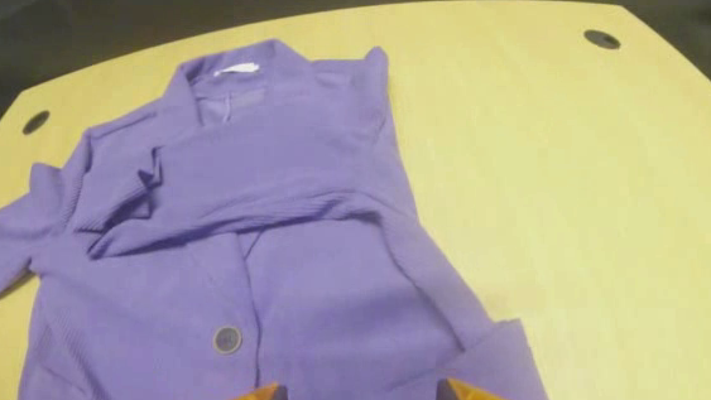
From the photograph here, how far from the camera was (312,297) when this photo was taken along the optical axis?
0.269 metres

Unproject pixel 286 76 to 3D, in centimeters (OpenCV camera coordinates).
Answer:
(-7.8, -15.8, 43.1)

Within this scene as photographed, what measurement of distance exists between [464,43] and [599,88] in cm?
18.4

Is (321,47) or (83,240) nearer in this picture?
(83,240)

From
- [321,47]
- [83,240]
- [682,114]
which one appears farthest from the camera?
[321,47]

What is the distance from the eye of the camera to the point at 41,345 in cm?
25.2

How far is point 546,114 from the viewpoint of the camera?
37.6 centimetres

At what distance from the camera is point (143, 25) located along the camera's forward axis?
54.0 cm

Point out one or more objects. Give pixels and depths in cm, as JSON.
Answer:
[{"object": "light wood table", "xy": [621, 247], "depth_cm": 27.1}]

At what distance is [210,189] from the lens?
1.099 feet

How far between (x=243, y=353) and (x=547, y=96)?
0.404 meters

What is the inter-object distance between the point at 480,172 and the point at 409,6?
15.31 inches

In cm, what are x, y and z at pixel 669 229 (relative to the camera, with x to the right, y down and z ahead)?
(27.4, 2.7, 27.3)

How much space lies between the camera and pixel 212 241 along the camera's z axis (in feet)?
0.982

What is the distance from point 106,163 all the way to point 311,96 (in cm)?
23.6

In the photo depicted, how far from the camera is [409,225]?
286 mm

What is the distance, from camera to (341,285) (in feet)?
0.891

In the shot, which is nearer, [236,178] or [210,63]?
[236,178]
